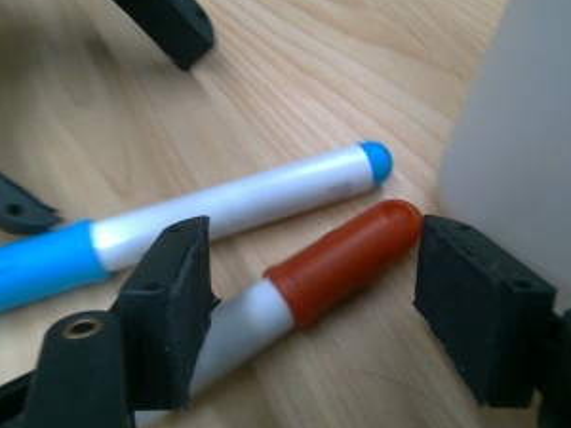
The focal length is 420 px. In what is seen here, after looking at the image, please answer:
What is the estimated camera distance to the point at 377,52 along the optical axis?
0.18 meters

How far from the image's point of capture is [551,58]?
0.07 m

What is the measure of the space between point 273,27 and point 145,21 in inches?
2.26

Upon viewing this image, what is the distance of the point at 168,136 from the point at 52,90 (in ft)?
0.18

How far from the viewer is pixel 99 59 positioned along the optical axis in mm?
171

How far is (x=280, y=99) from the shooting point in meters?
0.16

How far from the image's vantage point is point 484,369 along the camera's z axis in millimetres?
69

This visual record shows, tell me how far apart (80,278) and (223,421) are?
0.05 meters

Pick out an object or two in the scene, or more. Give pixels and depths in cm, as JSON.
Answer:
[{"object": "blue marker", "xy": [136, 236], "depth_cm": 10.9}, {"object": "red marker", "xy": [334, 261], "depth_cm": 10.5}]

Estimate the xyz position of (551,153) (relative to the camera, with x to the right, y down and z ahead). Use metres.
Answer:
(0.047, -0.011, 0.074)

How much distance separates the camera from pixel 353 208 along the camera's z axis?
13.1cm

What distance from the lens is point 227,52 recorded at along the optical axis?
0.574 feet

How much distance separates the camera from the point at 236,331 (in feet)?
0.32

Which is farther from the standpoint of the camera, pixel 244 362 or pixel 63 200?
pixel 63 200

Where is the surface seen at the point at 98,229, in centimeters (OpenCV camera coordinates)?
(-5.0, 0.4, 10.9)

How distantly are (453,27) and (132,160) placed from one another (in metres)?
0.15

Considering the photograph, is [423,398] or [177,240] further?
[423,398]
